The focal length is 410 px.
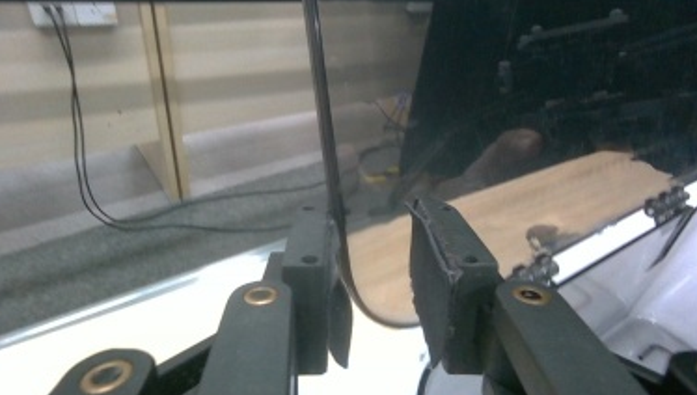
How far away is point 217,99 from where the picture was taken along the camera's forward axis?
1267mm

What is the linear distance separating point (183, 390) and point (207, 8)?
123.4cm

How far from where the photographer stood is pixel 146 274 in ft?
3.596

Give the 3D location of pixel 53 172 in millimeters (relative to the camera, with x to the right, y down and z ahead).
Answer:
(-1062, -90, 1407)

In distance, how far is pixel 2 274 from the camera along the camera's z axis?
3.420 ft

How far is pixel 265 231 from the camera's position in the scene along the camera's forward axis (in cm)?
130.4

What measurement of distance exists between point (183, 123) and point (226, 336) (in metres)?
1.305

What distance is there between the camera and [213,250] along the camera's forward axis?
1203mm

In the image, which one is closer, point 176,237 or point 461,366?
point 461,366

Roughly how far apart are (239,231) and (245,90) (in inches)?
18.06

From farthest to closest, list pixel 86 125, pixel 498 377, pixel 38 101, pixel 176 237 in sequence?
1. pixel 176 237
2. pixel 86 125
3. pixel 38 101
4. pixel 498 377

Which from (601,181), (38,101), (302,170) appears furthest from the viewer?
(302,170)

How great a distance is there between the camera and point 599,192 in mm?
201

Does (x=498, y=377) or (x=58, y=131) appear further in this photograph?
(x=58, y=131)

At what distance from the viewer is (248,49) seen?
1239 mm

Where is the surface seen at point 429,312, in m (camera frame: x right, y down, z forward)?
(0.018, 0.026, 0.091)

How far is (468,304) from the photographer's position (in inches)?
3.11

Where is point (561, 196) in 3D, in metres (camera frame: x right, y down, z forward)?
(0.100, 0.000, 0.194)

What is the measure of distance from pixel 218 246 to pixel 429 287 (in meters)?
1.211

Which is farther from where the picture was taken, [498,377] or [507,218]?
[507,218]

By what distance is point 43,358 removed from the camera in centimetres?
20.7

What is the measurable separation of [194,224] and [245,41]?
0.589m

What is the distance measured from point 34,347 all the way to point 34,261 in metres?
1.128
